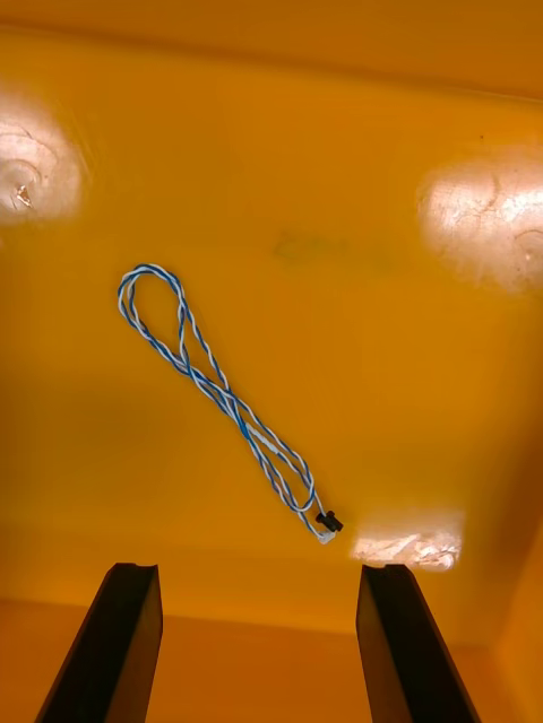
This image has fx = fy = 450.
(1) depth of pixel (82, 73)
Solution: Close to 16.3 cm.
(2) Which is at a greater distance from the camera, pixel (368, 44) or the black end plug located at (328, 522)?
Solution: The black end plug located at (328, 522) is the farther one.
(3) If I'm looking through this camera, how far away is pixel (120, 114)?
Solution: 16.7 cm, roughly.
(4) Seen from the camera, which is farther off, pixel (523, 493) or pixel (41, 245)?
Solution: Pixel (523, 493) is the more distant one.
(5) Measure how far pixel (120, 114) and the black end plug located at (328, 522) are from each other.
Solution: Somewhere around 19.5 cm.
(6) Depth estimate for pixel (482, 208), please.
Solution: It's roughly 17.7 cm from the lens.
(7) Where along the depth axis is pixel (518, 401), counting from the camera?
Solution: Close to 20.2 cm.
